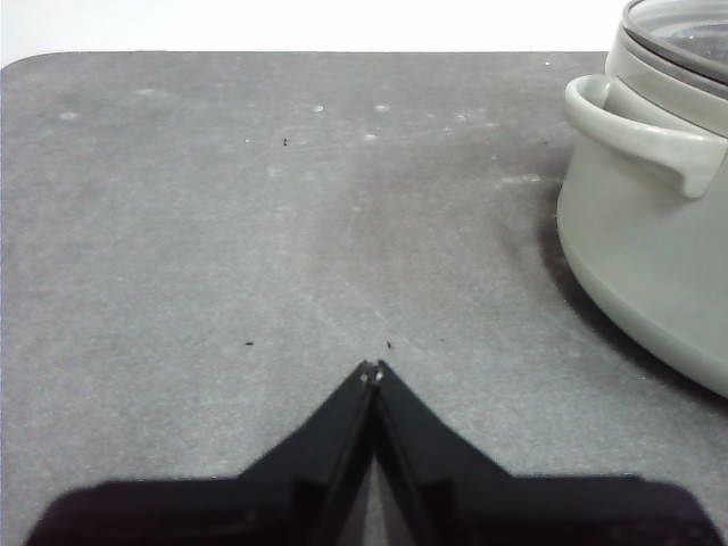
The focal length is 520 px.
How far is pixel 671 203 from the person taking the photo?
0.20 metres

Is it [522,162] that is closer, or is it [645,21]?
[645,21]

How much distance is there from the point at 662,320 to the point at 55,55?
734 mm

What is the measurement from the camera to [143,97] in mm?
534

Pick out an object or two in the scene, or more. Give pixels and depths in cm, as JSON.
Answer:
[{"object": "pot", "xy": [648, 215], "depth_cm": 21.6}]

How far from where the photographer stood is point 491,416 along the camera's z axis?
0.23 m

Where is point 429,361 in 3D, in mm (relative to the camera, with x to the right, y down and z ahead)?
(28, 44, 258)

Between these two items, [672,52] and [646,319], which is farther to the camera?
[646,319]

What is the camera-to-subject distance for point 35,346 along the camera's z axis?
260mm

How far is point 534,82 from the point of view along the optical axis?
591mm

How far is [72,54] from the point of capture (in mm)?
653

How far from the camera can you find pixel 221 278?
0.31 metres

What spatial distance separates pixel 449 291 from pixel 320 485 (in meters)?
0.24

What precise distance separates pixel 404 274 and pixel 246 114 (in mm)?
286

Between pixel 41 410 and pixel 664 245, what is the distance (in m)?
0.28

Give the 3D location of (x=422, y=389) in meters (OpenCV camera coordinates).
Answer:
(0.024, 0.055, 0.244)

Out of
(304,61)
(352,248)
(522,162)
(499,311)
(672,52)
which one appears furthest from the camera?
(304,61)

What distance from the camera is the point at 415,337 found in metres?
0.27
